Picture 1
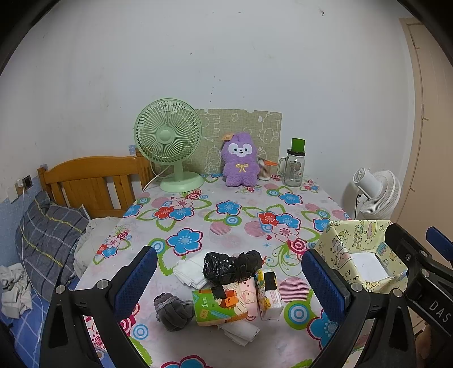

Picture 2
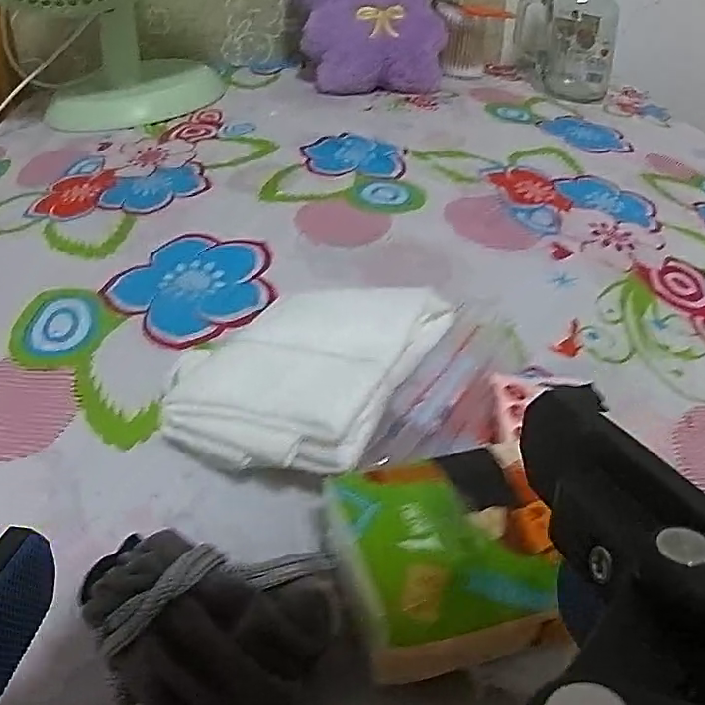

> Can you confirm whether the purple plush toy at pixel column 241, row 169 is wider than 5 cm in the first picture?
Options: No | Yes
Yes
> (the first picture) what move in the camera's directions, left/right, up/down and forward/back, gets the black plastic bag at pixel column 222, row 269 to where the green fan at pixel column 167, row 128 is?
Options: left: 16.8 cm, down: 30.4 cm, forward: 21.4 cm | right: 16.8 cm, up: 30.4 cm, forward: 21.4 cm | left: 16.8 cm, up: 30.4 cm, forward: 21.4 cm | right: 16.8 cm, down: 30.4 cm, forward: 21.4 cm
left: 16.8 cm, up: 30.4 cm, forward: 21.4 cm
